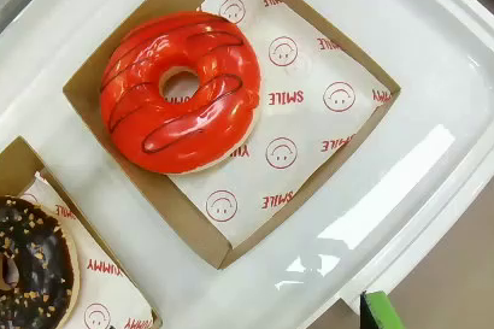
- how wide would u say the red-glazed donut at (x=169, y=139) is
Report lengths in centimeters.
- 8.7 cm
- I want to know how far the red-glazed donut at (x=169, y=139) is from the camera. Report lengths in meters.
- 0.223 m
